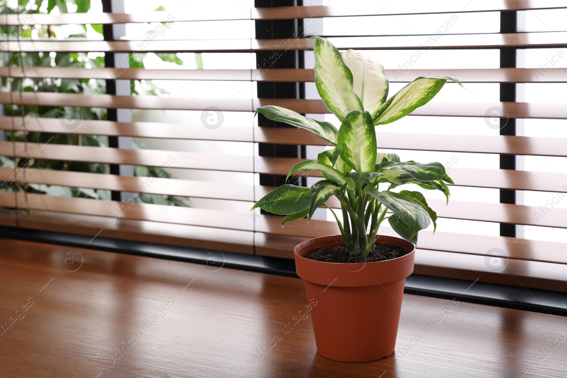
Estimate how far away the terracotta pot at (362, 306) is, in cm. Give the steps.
Edge pixels: (341, 235), (342, 361)
True size ≈ 13.3 cm
Size in pixels = √((342 - 341)² + (361 - 235)²) = 126 px
Focal length ≈ 1180 px
Distance = focal length · true size / size in pixels = 1180 · 13.3 / 126 = 124.6 cm
